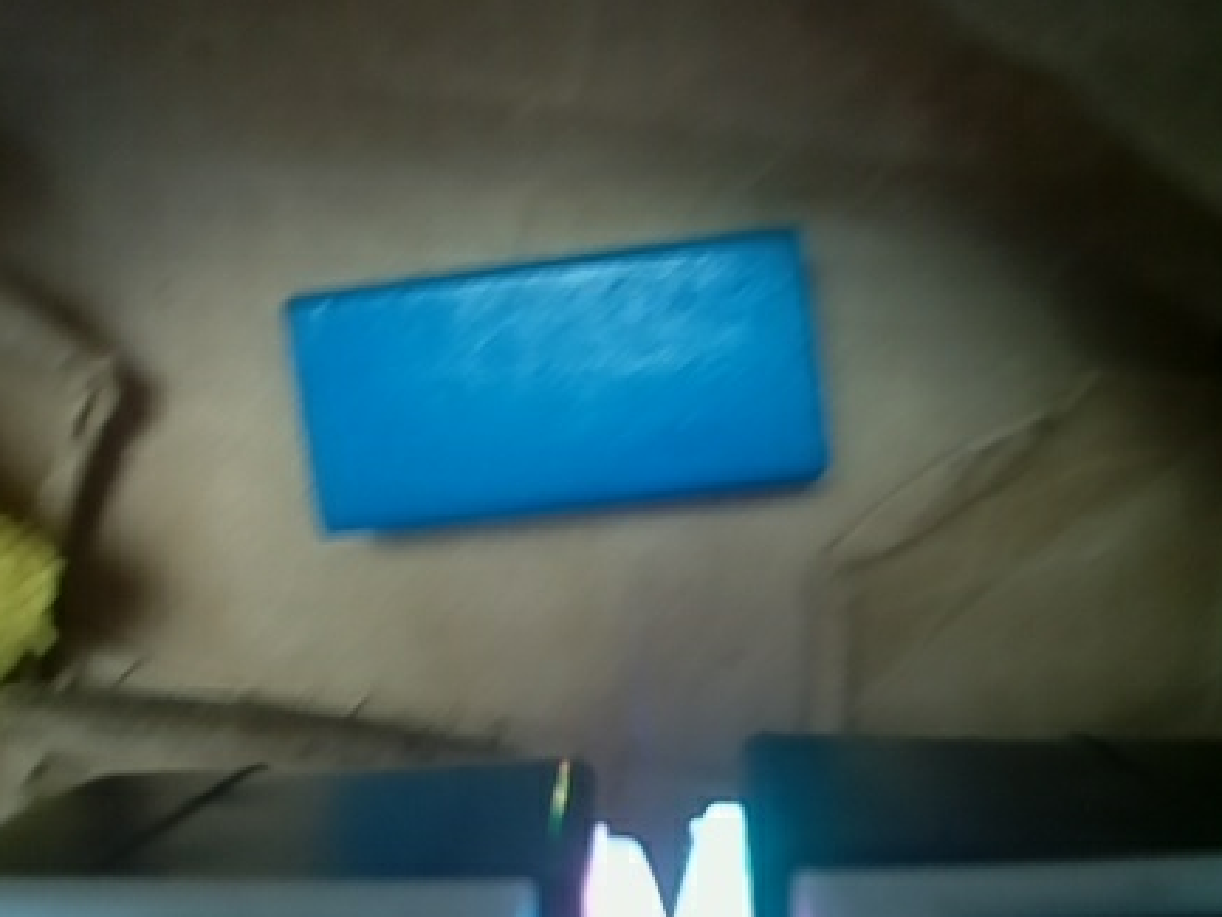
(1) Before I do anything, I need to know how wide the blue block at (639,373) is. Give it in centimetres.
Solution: ~2.8 centimetres.
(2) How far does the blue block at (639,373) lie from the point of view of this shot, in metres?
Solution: ~0.107 metres.
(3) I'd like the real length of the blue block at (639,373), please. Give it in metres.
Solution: ~0.060 metres.
